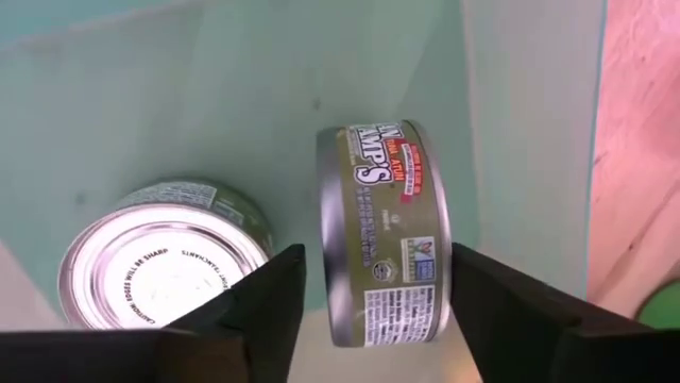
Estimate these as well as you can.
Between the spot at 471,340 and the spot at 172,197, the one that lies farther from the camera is the spot at 172,197.
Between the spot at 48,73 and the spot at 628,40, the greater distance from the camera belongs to the spot at 628,40.
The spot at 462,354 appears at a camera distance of 241 mm.
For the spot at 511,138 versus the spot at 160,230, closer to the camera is the spot at 160,230.
